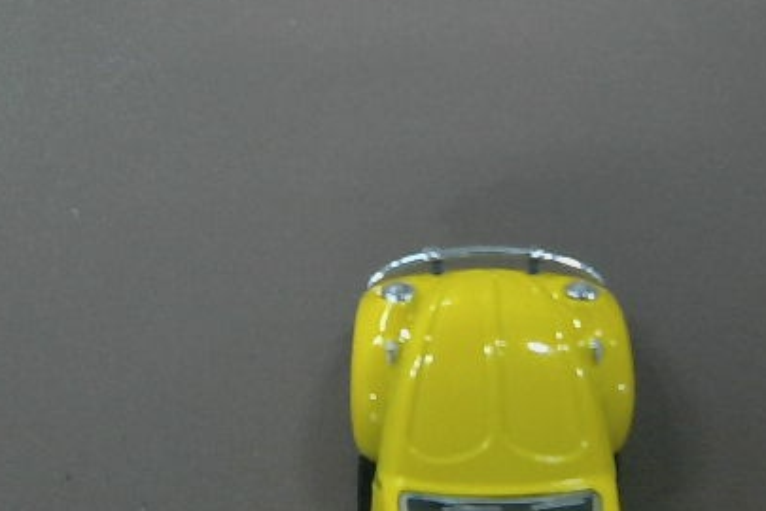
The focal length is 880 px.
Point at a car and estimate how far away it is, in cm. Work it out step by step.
Location: (490, 364)
Endpoints: (352, 419), (630, 419)
Span in the image = 630 - 352 = 278 px
Physical span ≈ 4.5 cm
Distance from the camera = focal length · physical span / span in the image = 880 · 4.5 / 278 = 14.2 cm
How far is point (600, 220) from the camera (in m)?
0.185
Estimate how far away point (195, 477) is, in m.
0.169
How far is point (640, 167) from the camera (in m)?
0.189
